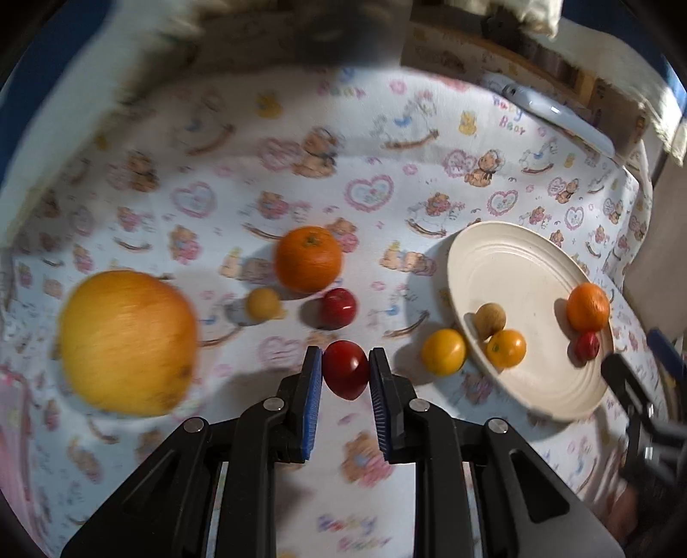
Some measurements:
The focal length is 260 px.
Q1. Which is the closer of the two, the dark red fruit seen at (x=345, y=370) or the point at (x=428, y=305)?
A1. The dark red fruit seen at (x=345, y=370)

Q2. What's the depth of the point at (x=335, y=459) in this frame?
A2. 12.5 cm

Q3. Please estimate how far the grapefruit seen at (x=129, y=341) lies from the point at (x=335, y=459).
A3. 12.1 cm

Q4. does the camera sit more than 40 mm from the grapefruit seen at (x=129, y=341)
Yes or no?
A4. Yes

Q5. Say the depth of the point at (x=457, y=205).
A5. 20.7 cm

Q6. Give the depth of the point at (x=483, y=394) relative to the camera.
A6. 15.1 cm

